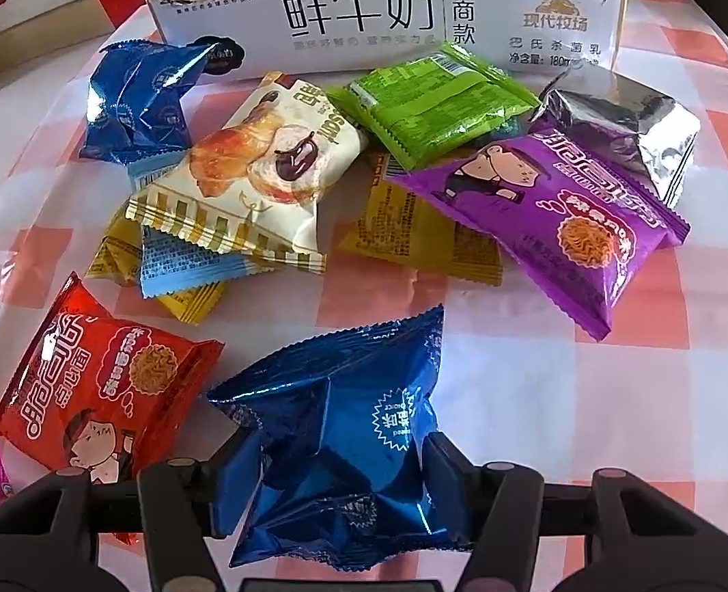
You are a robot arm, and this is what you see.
**Question:** What's the depth to the surface at [343, 191]? Answer in m. A rough figure will do.
**Answer:** It's 0.25 m away.

**Question:** how far past the surface at [684, 325] is the surface at [218, 8], depth-wise
Answer in m. A rough figure will do.
**Answer:** by 0.07 m

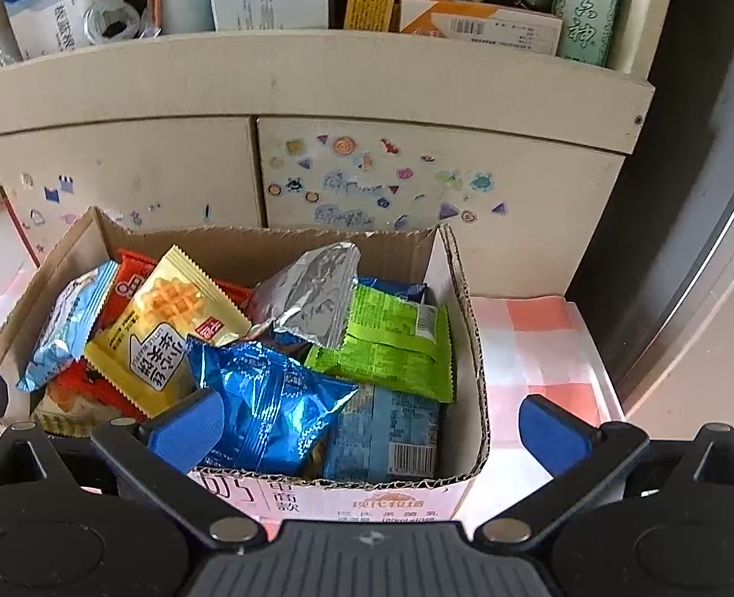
**Question:** What's the depth to the surface at [598, 210]? Answer in m. A rough figure will do.
**Answer:** It's 0.32 m away.

**Question:** how far past the surface at [336, 273] is the surface at [633, 264], depth-wise
Answer in m. A rough figure will do.
**Answer:** by 0.15 m

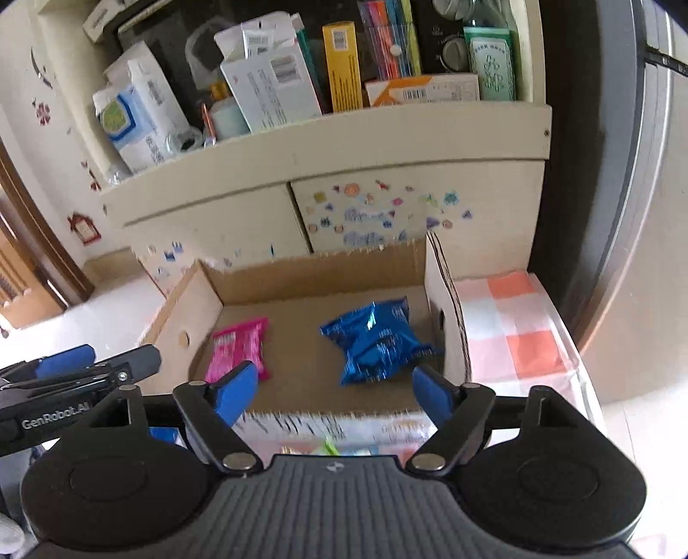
**Question:** What's the depth to the surface at [139, 288]? Answer in m. A rough figure will do.
**Answer:** It's 1.03 m away.

**Question:** how far past the surface at [427, 78] is the surface at [95, 238], depth-wise
Answer in m. A rough figure will do.
**Answer:** by 0.77 m

